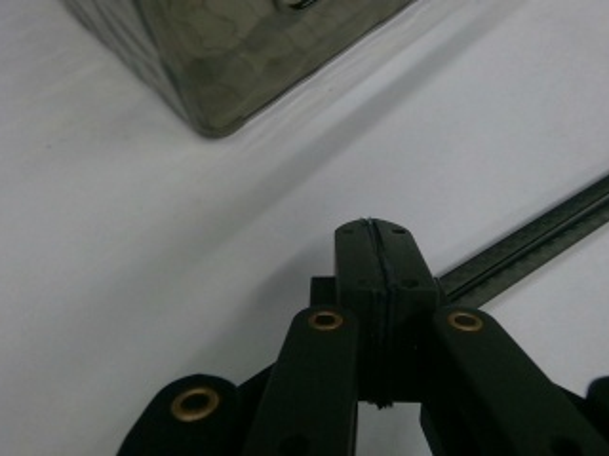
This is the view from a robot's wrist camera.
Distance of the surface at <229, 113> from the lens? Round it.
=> 5 inches.
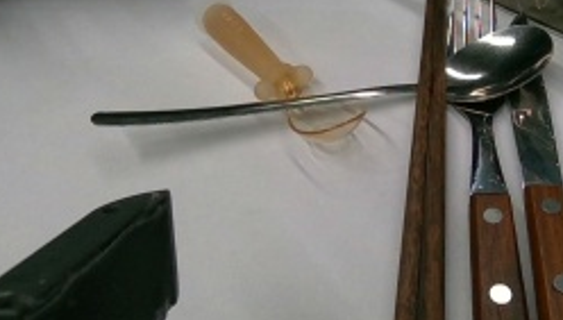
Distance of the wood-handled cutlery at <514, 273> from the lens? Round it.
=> 5 inches.
